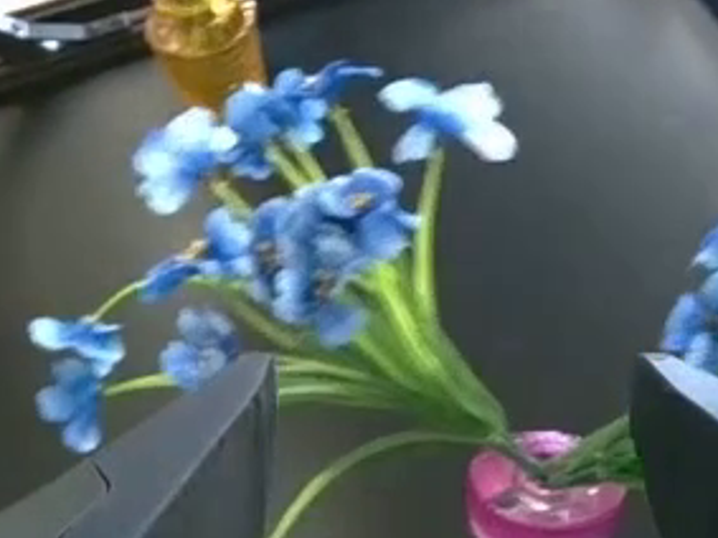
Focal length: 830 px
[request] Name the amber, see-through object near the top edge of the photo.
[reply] A glass-like container
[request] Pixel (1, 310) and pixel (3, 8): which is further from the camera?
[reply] Pixel (3, 8).
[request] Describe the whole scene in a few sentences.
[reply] A bunch of blue flowers on green stems leans to the left out of a translucent pink container, and more blue blooms show at the right edge. Behind them, on the dark surface, are an amber container and part of a shiny object in the top left corner. Two dark gripper fingers reach in from the bottom left and right.
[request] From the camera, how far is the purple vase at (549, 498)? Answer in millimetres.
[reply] 353 mm.
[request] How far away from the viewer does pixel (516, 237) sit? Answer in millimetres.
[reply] 524 mm.
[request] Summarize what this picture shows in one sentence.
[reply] Blue flowers with green stems stick out of a small pink container on a dark surface, with the dark gripper's fingers at the lower edges.
